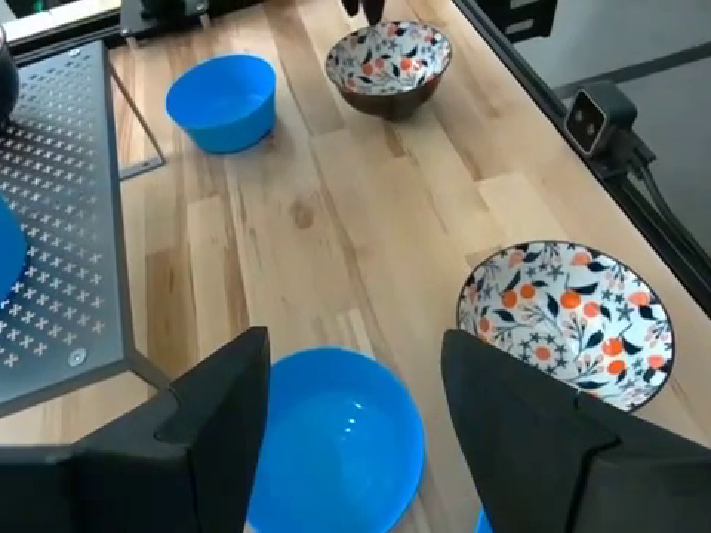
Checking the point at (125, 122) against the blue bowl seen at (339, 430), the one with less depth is the blue bowl seen at (339, 430).
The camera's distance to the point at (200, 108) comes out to 21.5 in.
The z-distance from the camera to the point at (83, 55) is 15.3 in.
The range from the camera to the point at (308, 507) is 11.9 in.
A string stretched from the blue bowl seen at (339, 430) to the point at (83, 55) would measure 14.6 in.
